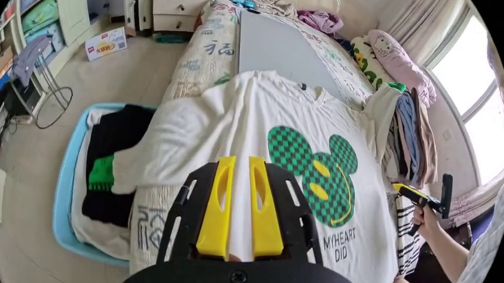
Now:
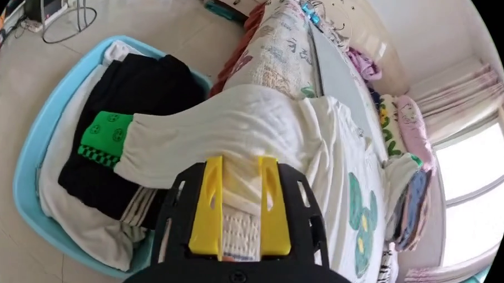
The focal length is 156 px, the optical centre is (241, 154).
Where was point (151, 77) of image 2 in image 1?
[119, 126]
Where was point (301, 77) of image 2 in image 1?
[215, 72]
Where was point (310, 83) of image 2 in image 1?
[227, 72]
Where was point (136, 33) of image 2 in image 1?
[109, 92]
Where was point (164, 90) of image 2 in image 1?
[130, 131]
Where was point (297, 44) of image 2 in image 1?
[217, 43]
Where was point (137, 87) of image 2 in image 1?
[113, 135]
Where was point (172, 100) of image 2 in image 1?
[137, 134]
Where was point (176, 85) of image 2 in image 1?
[136, 124]
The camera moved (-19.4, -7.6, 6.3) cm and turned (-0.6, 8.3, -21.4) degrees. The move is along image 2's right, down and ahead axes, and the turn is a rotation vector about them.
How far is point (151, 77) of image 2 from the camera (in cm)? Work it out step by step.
Same point in image 1: (119, 126)
Lens distortion: too large to triangulate
Depth ≈ 30.4 cm
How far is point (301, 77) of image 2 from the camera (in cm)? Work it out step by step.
Same point in image 1: (215, 72)
Lens distortion: too large to triangulate
Depth ≈ 33.5 cm
